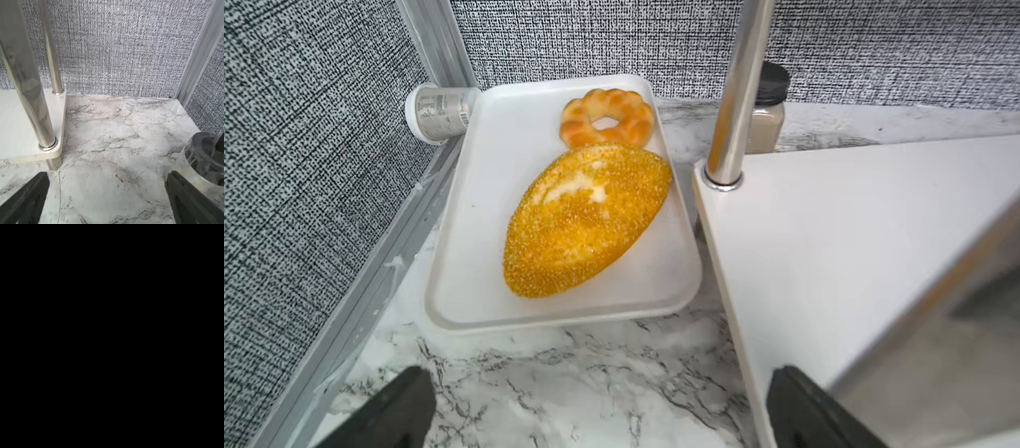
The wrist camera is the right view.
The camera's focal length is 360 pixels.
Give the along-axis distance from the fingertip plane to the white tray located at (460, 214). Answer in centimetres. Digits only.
22.3
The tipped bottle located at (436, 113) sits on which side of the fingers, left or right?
left
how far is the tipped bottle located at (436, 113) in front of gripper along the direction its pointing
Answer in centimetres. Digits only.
34.2
